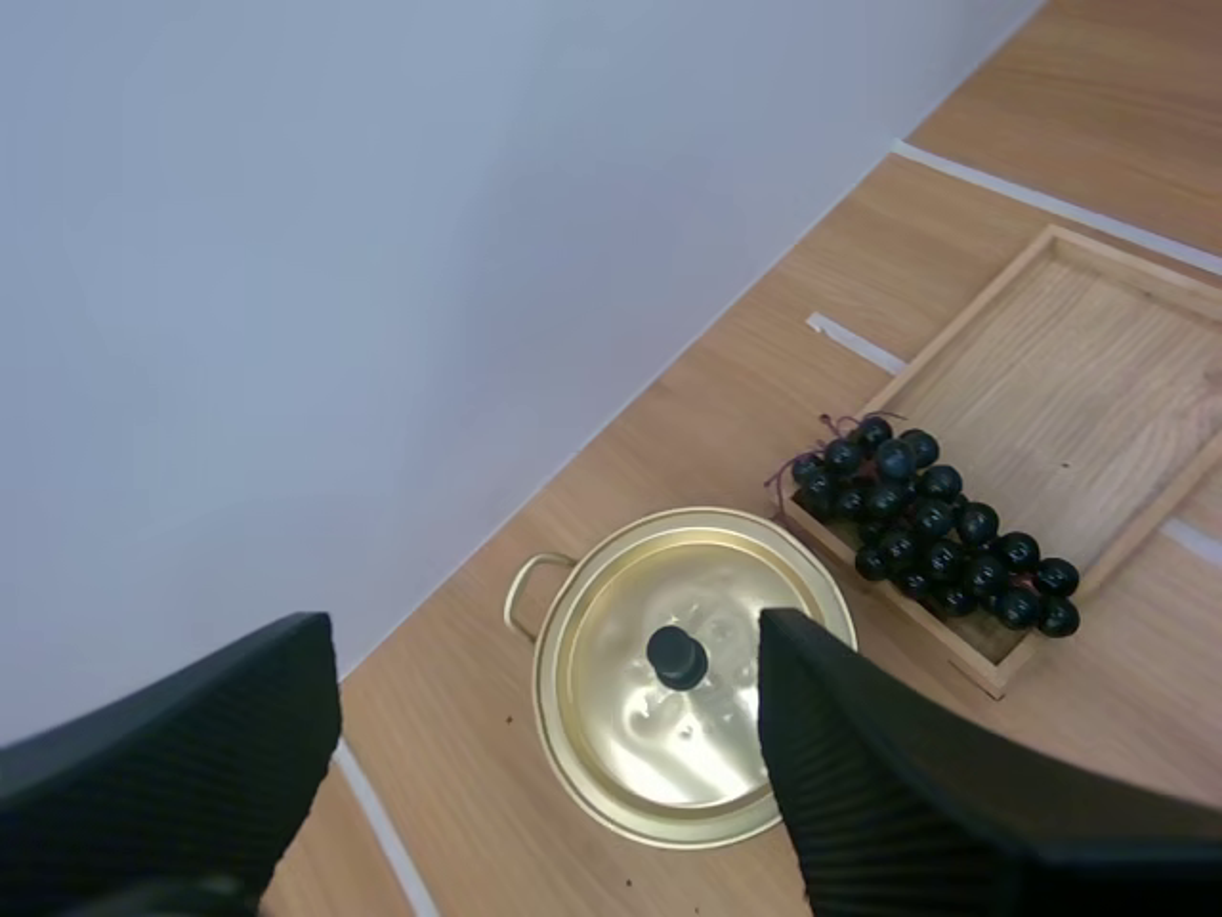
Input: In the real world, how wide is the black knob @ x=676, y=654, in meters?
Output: ~0.023 meters.
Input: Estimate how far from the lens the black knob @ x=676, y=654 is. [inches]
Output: ~13.9 inches.
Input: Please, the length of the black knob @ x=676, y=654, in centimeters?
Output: ~3.4 centimeters.
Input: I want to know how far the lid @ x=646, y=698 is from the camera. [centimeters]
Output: ~37.4 centimeters.
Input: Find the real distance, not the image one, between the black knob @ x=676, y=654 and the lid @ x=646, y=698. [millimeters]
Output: ~37 millimeters.
